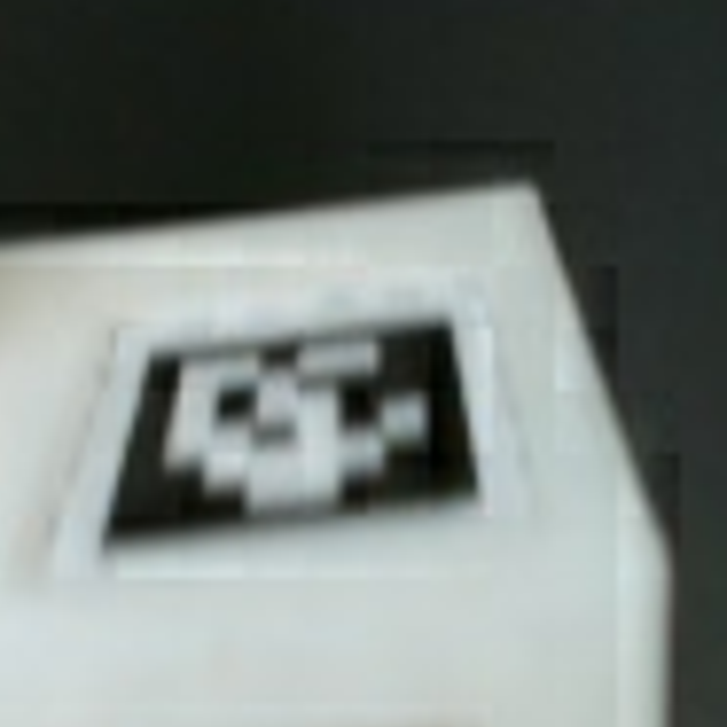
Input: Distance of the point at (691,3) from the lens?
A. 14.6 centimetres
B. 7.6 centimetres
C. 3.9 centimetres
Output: A.
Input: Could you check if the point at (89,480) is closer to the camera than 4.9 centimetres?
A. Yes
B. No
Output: B.
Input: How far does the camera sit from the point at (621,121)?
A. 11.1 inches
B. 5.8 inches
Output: B.
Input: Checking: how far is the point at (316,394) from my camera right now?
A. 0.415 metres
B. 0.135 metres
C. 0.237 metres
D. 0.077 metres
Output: D.
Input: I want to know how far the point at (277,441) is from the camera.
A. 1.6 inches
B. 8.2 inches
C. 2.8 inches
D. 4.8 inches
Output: C.
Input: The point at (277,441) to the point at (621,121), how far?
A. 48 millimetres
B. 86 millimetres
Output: B.
